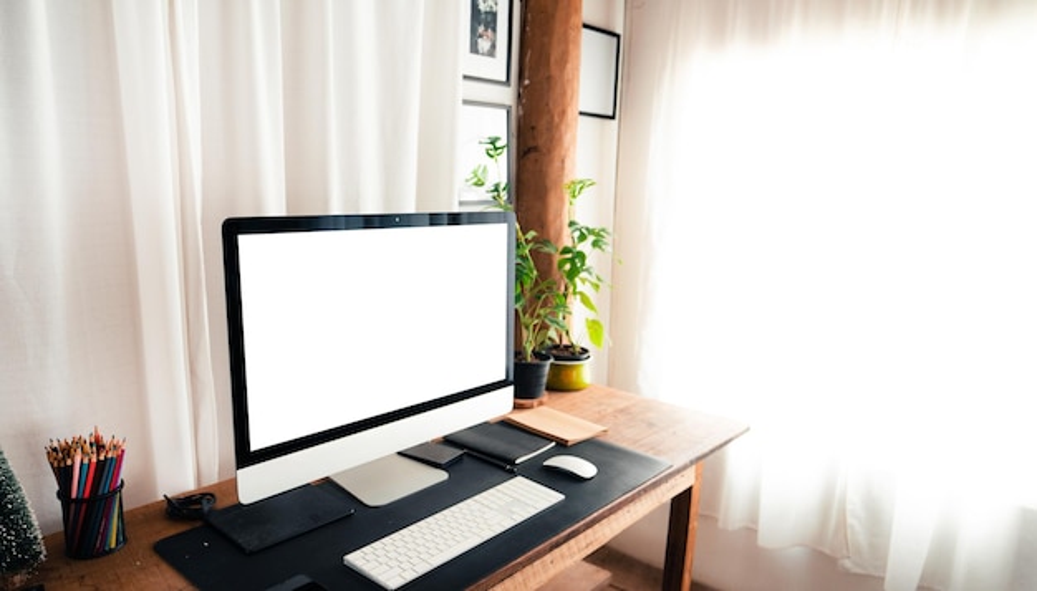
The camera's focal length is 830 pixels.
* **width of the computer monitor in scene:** 0.57 m
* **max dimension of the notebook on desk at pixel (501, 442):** 0.22 m
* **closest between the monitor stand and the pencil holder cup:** The pencil holder cup
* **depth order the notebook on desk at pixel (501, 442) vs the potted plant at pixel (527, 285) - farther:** The potted plant
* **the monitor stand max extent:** 0.22 m
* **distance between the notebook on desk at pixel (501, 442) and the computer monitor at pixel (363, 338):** 0.43 m
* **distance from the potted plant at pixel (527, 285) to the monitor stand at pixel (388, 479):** 0.67 m
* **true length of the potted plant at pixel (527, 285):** 0.66 m
